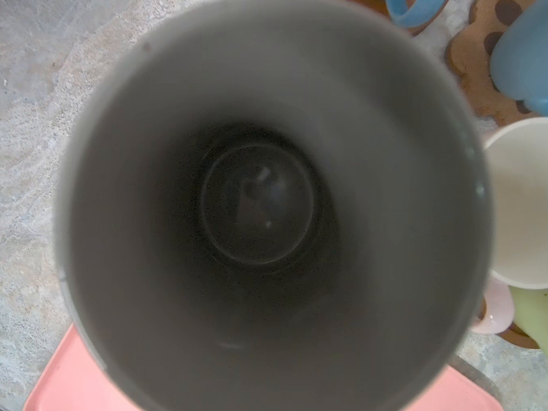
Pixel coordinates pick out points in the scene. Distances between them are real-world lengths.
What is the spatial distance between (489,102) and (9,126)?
1.398 feet

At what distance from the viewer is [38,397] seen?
231 mm

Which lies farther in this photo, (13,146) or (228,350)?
(13,146)

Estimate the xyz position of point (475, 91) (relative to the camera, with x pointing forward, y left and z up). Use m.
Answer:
(0.254, -0.173, 0.092)

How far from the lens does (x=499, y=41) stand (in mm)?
247

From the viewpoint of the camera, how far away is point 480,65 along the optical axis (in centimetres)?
25.3

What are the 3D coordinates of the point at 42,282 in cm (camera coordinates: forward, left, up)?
(23.5, 21.7, -6.7)

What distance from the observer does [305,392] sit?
2.46 inches

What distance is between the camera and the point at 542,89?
0.719ft

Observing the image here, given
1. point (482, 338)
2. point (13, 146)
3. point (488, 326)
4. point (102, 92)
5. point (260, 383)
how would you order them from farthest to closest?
point (482, 338)
point (13, 146)
point (488, 326)
point (260, 383)
point (102, 92)

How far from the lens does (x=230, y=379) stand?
0.216ft

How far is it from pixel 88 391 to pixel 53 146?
21.7cm

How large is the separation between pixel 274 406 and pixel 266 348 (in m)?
0.021

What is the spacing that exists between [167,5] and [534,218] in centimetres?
31.0

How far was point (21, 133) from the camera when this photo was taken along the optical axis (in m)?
0.230

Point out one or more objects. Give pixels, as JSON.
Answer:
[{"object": "dark grey mug", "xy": [272, 205]}]

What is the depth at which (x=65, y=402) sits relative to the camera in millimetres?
237

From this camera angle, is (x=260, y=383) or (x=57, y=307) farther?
(x=57, y=307)
